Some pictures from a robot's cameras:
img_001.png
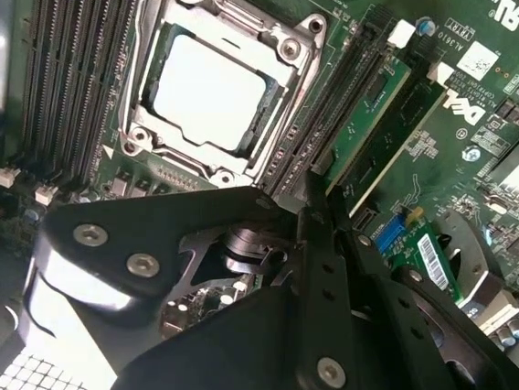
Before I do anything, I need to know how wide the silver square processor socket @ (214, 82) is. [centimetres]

4.4

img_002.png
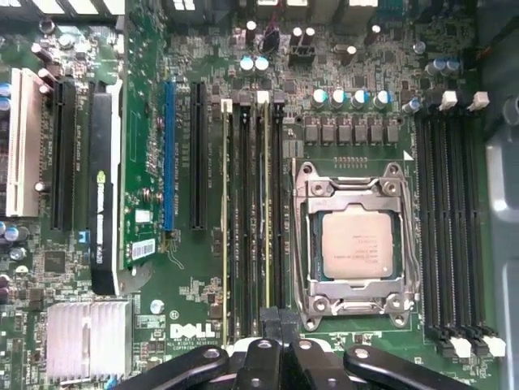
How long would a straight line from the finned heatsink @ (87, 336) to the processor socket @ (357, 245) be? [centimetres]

16.5

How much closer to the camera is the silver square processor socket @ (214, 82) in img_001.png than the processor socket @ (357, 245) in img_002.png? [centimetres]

3.6

